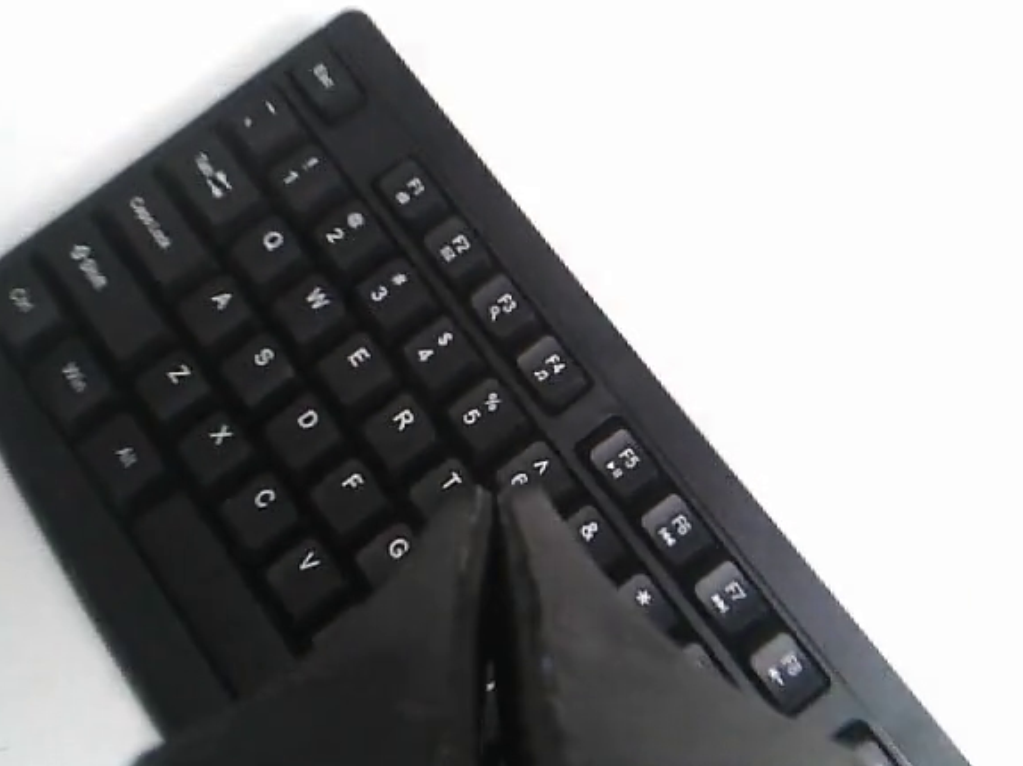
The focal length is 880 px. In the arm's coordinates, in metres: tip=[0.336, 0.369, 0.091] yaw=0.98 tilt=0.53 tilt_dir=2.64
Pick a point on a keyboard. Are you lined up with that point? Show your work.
Keyboard: at (302, 330)
Spot straight below the gripper: (501, 550)
Offset right in the image ≈ -0.050 m
Offset up in the image ≈ 0.054 m
Image right, in the arm's axes = (cos(yaw), sin(yaw)) = (cos(0.98), sin(0.98)) = (0.557, 0.830)
Image up, in the arm's axes = (-sin(yaw), cos(yaw)) = (-0.830, 0.557)
Move = offset right * image right + offset up * image up = -0.050 * (0.557, 0.830) + 0.054 * (-0.830, 0.557) = (-0.073, -0.011) m
Goal = tip + move = (0.336, 0.369) + (-0.073, -0.011) = (0.263, 0.358) m
Distance to move = sqrt((-0.073)^2 + (-0.011)^2) = 0.074 m
Lined up (within 0.02 m)? 0.074 >= 0.02, so no
